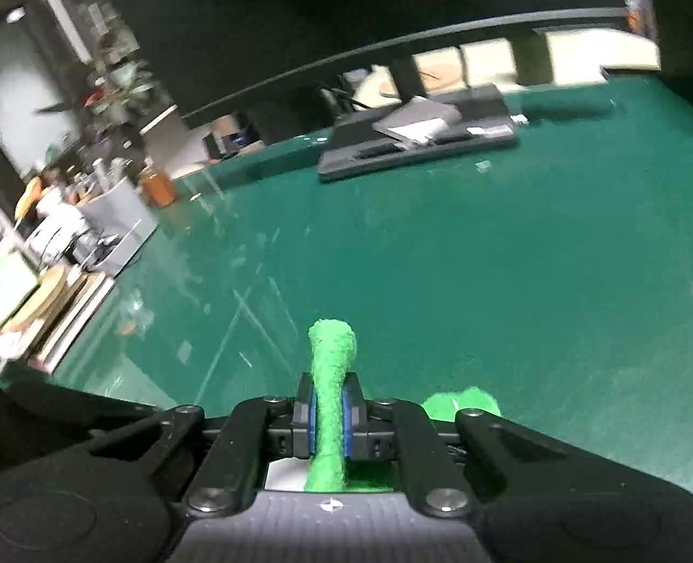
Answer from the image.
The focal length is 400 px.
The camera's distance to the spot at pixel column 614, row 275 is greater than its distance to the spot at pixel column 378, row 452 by 4.7 inches.
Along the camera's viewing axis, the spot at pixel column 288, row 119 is 73.3 inches out.
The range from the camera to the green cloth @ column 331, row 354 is 5.5 inches.
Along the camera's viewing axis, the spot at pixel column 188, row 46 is 14.5 inches out.
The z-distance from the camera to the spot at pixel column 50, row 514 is 1.5 inches.
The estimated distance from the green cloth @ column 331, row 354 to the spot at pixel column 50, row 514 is 4.2 inches.
